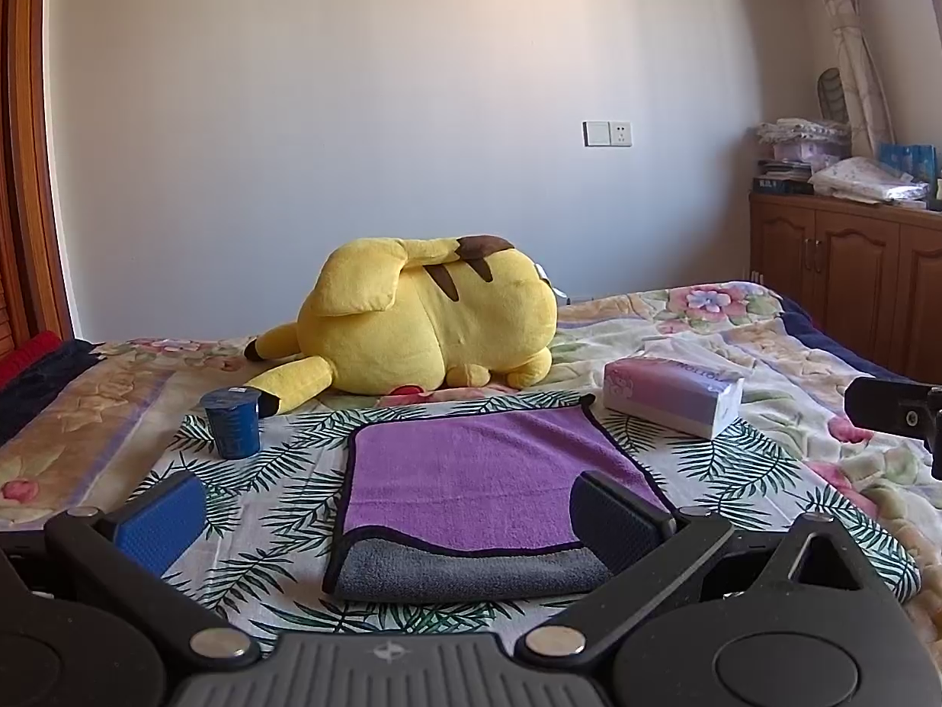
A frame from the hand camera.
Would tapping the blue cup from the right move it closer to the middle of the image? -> no
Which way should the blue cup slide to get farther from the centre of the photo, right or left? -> left
